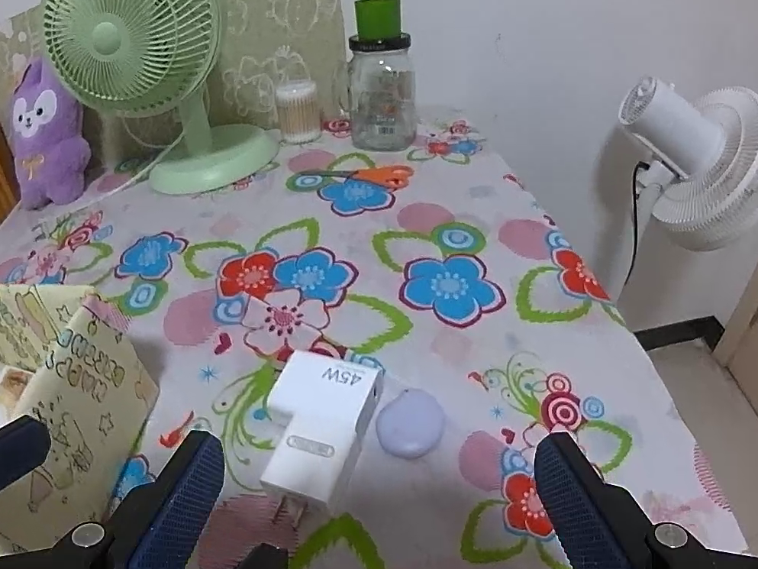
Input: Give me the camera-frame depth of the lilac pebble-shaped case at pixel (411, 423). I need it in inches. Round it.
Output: About 10 inches from the camera.
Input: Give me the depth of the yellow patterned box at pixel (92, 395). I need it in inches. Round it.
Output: About 9 inches from the camera.
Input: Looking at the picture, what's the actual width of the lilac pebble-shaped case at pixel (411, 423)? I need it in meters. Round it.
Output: I'd estimate 0.04 meters.
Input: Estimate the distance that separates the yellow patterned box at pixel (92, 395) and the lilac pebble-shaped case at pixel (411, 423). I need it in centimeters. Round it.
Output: My estimate is 18 centimeters.
